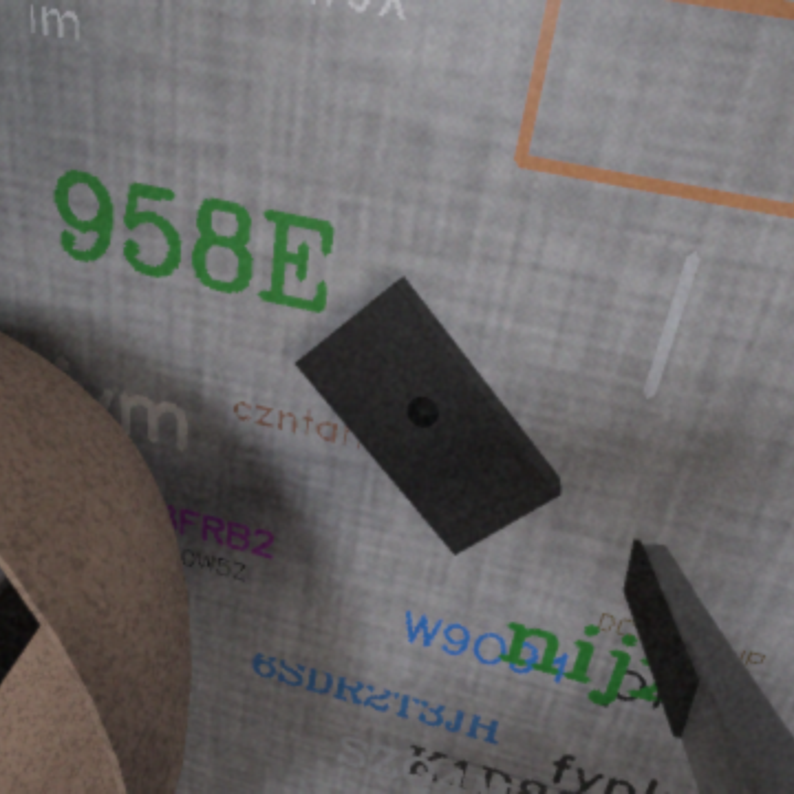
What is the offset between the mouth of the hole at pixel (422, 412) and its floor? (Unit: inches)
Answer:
0.3
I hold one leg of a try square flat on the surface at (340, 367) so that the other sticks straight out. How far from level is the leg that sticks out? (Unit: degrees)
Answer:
90
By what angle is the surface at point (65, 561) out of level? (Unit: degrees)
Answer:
82
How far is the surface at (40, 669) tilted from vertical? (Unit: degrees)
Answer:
42
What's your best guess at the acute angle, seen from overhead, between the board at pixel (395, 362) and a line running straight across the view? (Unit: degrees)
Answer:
50
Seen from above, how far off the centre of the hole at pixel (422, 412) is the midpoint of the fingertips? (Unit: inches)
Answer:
0.4
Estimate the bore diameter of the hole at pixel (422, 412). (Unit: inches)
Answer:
0.3
